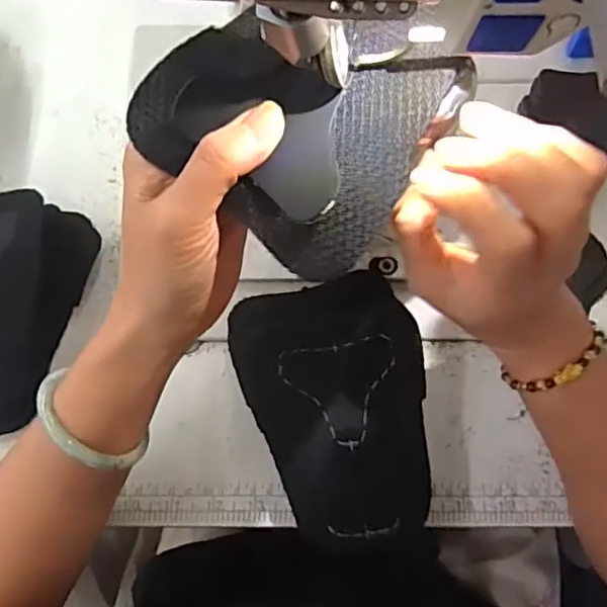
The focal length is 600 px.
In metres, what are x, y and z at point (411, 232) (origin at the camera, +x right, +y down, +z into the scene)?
(0.044, -0.029, 0.244)

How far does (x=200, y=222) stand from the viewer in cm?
22.7

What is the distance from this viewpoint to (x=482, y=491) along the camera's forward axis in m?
0.371

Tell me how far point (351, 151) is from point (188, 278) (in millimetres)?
81

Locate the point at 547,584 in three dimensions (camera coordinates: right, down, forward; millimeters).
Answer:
(219, 251, 534)

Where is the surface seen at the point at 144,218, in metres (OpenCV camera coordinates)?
(-0.062, -0.033, 0.232)

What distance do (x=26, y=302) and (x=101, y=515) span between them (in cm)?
13.2

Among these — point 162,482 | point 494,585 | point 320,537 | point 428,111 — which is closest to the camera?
point 428,111

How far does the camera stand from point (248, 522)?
0.367 m

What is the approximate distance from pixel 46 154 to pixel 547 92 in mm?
346

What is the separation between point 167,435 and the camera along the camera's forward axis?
0.385m

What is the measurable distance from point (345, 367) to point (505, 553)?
288 mm

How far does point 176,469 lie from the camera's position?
14.81 inches

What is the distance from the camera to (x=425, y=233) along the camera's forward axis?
245 mm

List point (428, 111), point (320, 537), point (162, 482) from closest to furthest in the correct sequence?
point (428, 111) → point (320, 537) → point (162, 482)

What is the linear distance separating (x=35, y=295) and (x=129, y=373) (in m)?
0.121

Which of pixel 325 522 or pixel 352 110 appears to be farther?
pixel 325 522

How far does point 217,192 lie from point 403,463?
0.673 ft

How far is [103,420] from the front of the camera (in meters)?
0.284

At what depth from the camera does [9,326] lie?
1.162 feet

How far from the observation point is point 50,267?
35.7cm

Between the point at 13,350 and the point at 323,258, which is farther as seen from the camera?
the point at 13,350

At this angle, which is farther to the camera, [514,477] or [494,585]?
[494,585]
